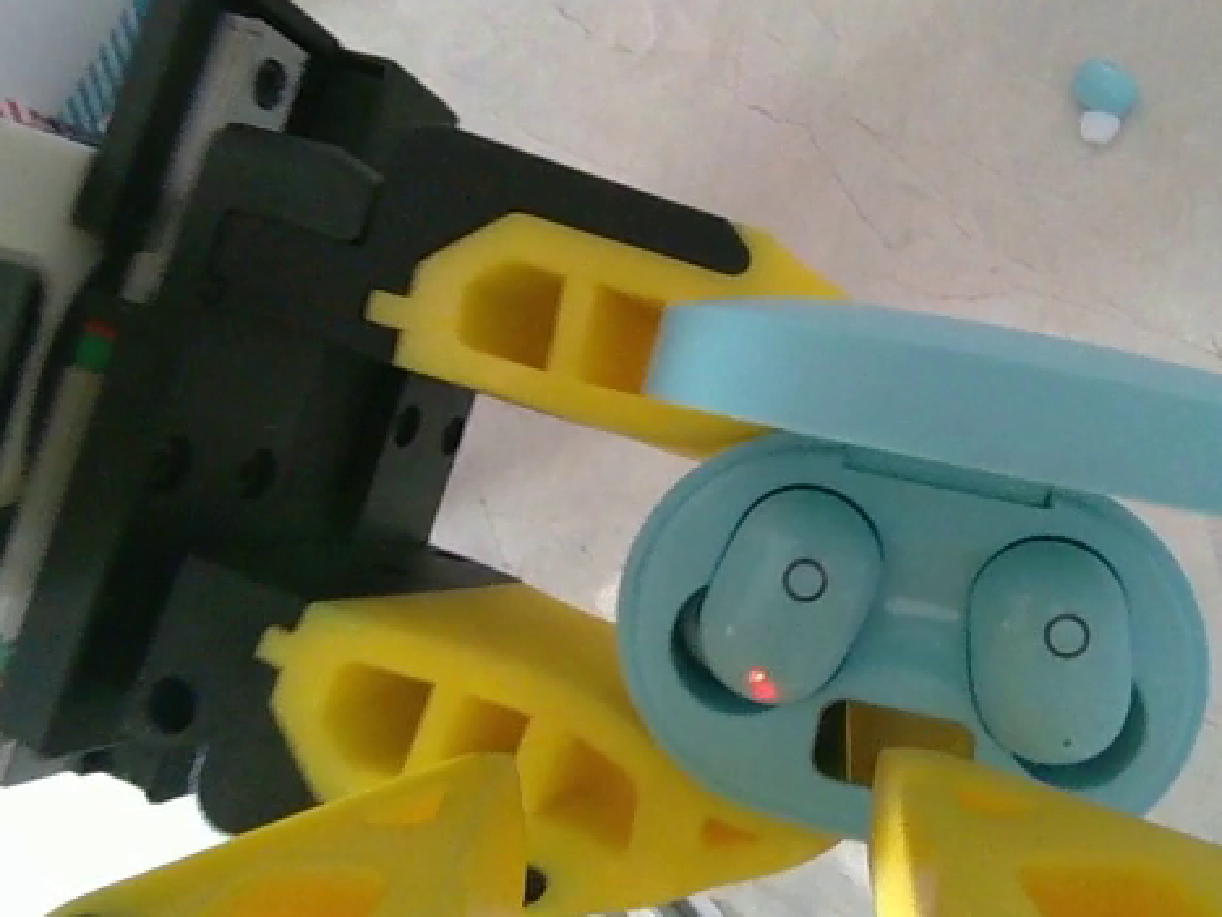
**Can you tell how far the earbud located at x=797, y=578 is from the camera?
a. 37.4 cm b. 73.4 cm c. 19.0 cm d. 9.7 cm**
d. 9.7 cm

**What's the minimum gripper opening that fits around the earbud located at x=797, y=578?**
1.4 cm

